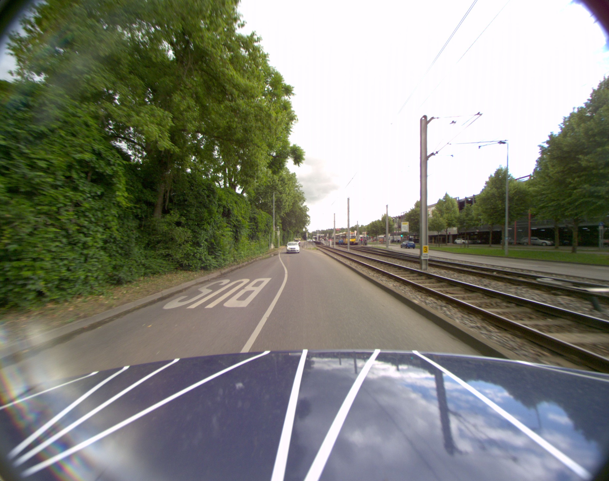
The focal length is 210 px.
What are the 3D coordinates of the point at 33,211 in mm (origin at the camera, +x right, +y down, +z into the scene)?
(-5196, -602, 4090)

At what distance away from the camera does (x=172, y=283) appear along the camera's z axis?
26.2 ft

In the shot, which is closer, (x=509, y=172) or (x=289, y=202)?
(x=509, y=172)

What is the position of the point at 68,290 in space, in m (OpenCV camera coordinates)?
(-5.09, 1.02, 4.59)

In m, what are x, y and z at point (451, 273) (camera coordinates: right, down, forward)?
(6.81, 1.42, 9.96)

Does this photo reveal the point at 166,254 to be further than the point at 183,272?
No

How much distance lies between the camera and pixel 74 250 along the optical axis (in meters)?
4.77

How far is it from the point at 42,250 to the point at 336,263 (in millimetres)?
12250

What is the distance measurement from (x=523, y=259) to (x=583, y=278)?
42.6ft

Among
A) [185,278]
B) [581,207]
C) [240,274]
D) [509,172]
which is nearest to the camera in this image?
[185,278]

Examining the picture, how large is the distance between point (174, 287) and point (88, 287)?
8.51 ft

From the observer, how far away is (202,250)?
9854 mm

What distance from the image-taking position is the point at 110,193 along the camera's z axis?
5.25m

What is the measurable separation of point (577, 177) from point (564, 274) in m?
11.9

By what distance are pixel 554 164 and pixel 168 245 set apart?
88.5 ft

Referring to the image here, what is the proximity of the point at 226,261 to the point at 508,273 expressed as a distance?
13.8m

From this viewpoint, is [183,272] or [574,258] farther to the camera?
[574,258]

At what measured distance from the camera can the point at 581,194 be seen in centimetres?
1554

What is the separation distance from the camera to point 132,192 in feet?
23.7

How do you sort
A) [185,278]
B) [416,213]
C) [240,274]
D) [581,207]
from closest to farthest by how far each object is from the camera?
[185,278]
[240,274]
[581,207]
[416,213]

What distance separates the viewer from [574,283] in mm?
7394

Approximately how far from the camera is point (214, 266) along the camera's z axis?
1048 centimetres

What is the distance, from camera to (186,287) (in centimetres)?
774
